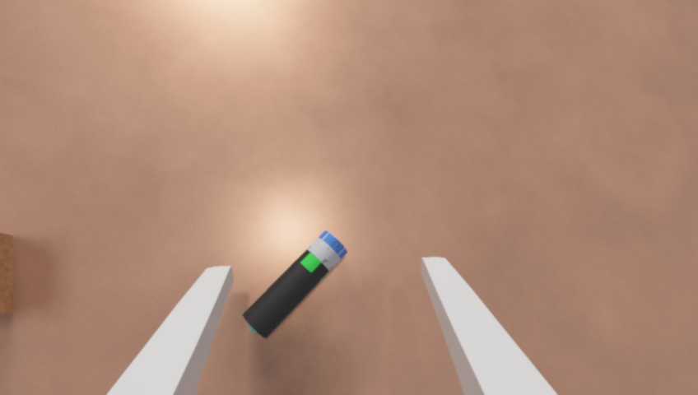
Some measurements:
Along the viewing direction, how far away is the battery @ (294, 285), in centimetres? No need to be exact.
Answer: about 15 cm
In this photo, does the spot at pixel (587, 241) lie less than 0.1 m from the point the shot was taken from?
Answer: no
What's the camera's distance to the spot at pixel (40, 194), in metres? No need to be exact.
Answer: about 0.16 m
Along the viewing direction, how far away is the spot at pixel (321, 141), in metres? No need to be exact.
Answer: about 0.19 m
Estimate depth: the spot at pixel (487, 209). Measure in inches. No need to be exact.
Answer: about 7 in
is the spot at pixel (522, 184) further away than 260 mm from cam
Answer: no
